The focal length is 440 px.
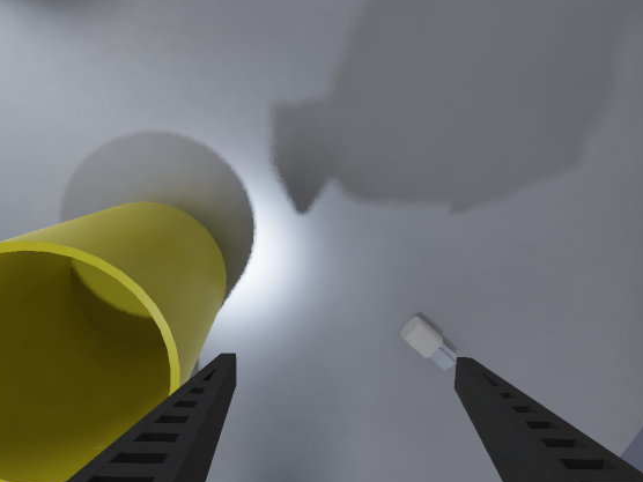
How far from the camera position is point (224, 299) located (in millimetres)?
262

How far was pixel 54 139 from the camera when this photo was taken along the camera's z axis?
23.8 centimetres

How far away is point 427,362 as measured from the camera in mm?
279

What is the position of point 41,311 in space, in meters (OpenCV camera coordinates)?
(-0.137, 0.034, 0.218)

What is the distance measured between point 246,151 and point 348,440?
19.1cm

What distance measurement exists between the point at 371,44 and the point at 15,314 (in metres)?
0.219

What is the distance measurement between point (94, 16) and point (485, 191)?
0.232 metres

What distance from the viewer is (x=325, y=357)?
0.897ft

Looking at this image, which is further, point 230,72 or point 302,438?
point 302,438

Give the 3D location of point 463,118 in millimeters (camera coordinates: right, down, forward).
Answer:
(81, -70, 252)

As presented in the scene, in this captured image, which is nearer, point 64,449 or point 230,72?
point 64,449

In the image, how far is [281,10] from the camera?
0.767 feet

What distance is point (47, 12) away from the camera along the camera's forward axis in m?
0.226

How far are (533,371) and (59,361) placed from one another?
274 millimetres

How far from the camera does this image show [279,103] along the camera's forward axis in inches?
9.55

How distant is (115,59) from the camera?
23.2 cm
